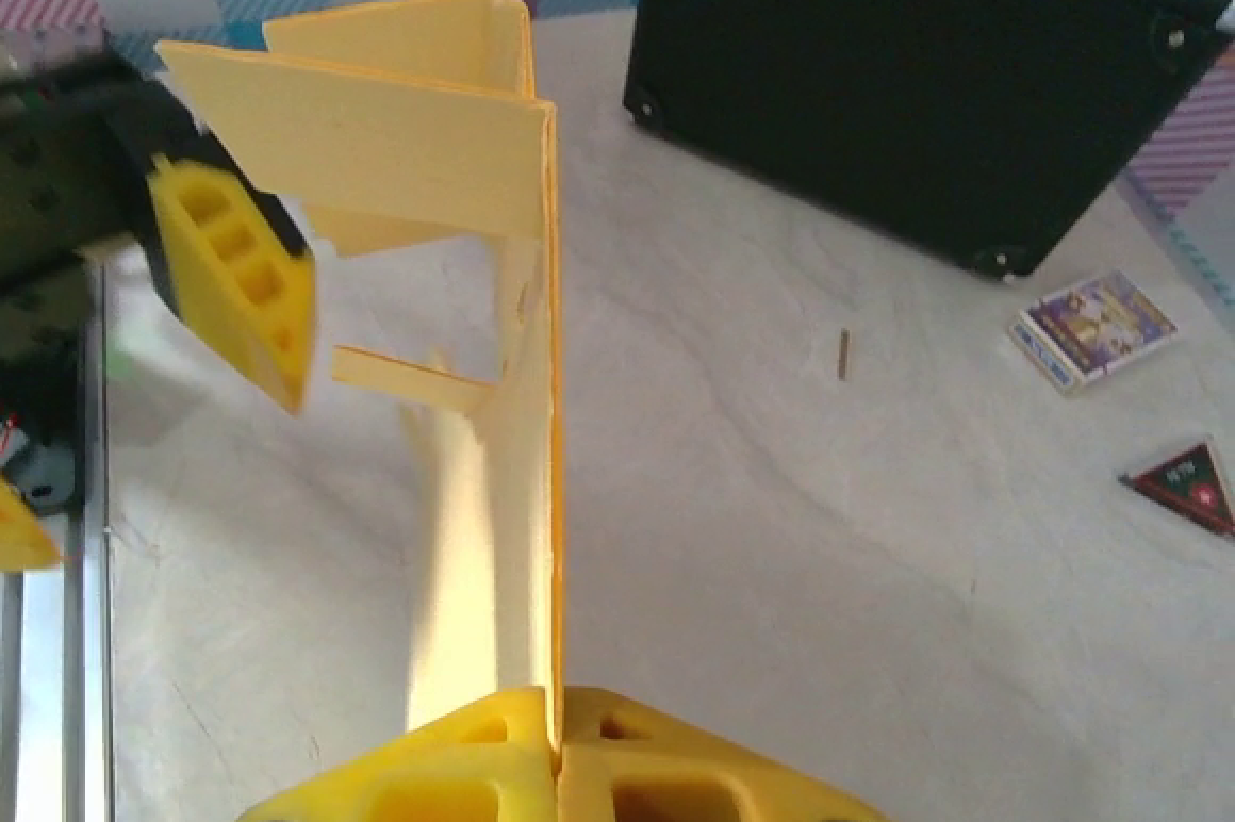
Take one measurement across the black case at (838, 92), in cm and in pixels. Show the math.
True span: about 31.5 cm
Endpoints: (627, 92), (1184, 92)
Span in the image = 1184 - 627 = 557 px
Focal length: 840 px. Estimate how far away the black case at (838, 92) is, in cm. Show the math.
Depth = focal length * true span / span in the image = 840 * 31.5 / 557 = 47.5 cm
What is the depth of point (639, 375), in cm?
51.0
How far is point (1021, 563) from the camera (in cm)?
46.1
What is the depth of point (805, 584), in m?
0.449
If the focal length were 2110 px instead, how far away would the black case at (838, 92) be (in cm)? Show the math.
Depth = focal length * true span / span in the image = 2110 * 31.5 / 557 = 119.3 cm
